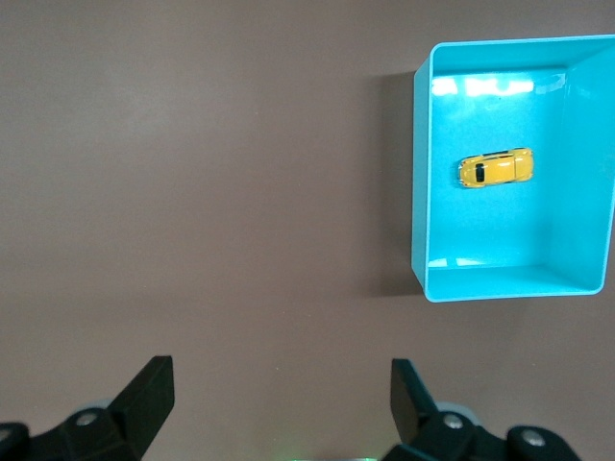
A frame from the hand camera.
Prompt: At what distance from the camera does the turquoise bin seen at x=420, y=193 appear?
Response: 48.9 cm

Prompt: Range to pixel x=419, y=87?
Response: 49.4 cm

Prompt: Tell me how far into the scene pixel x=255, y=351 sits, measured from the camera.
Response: 61.6 cm

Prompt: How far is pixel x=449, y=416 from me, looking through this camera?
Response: 10.6 cm

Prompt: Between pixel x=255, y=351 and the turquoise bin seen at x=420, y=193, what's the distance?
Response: 36.6 cm

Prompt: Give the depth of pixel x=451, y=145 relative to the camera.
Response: 54.9 cm

